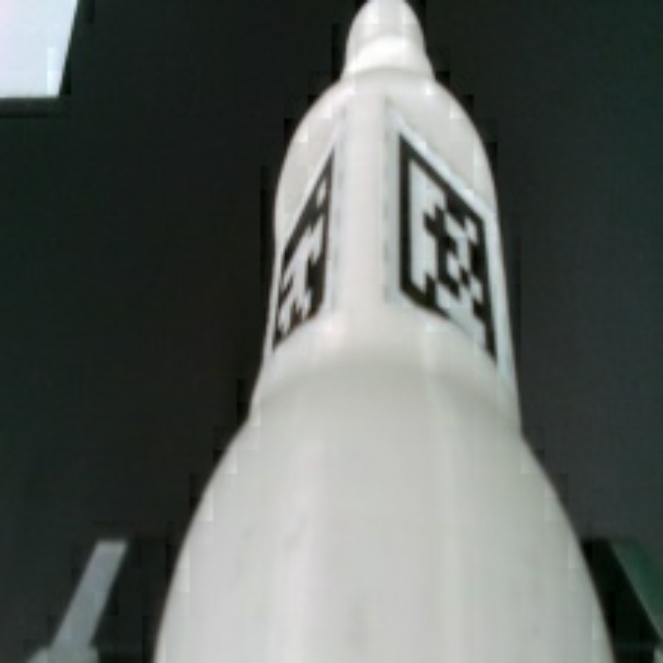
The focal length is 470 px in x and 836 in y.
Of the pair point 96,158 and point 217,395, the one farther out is point 96,158.
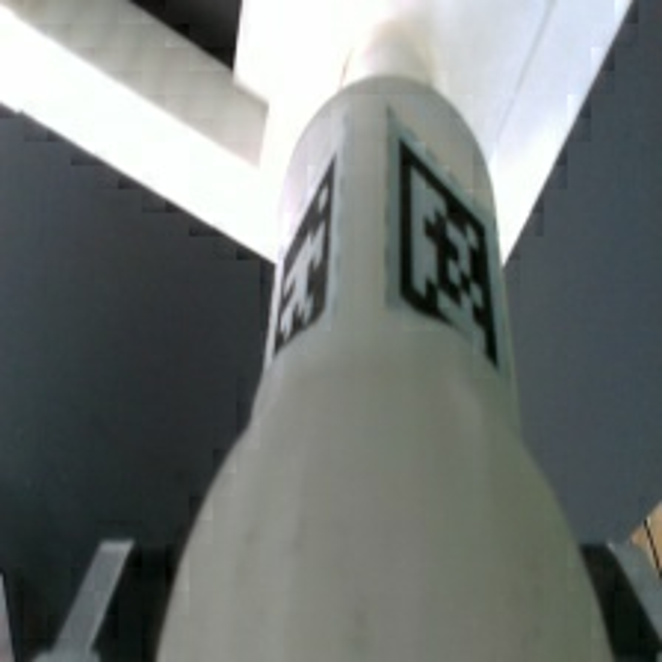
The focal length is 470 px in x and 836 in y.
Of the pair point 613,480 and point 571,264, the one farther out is point 613,480.
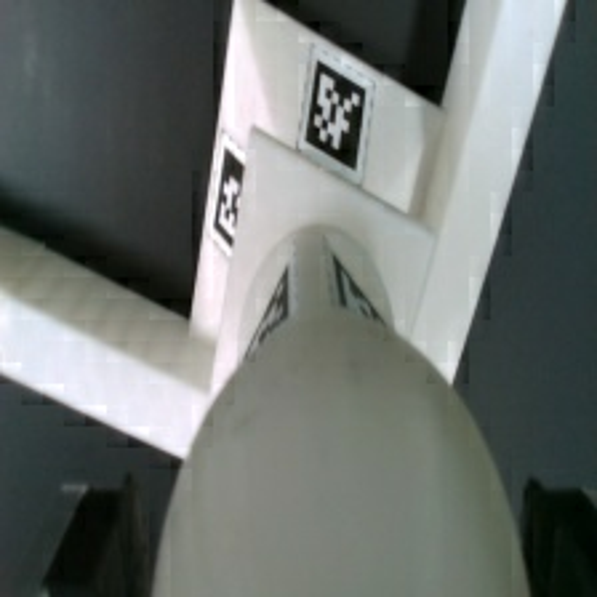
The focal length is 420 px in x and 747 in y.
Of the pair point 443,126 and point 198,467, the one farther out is point 443,126.
